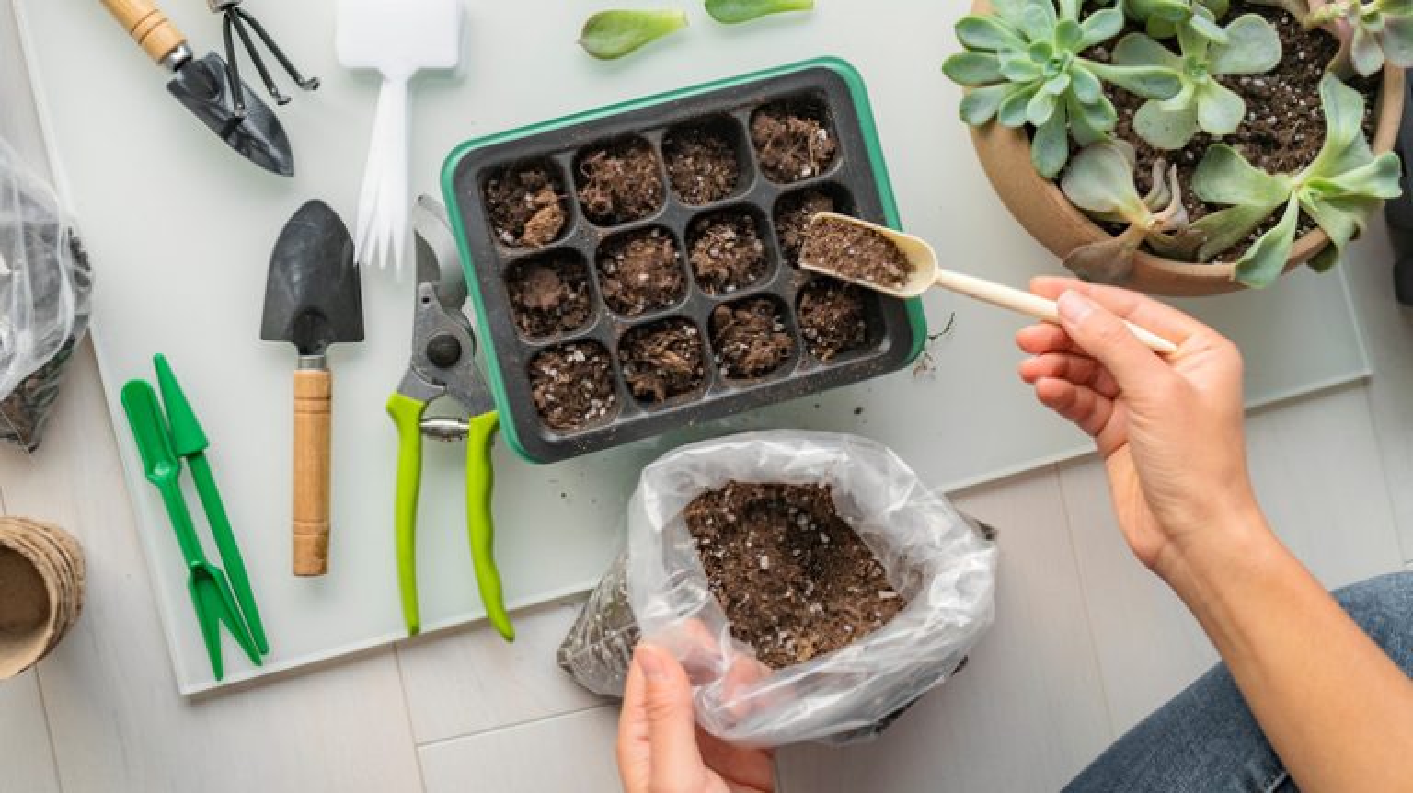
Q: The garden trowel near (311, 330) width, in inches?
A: 1.8
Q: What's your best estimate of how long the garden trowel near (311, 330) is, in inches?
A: 6.6
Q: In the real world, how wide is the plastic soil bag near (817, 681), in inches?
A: 6.9
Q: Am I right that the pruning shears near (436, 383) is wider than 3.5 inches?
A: No
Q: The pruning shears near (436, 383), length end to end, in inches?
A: 7.9
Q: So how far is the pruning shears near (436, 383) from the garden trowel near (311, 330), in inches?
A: 2.4
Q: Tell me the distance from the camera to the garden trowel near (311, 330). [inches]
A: 30.7
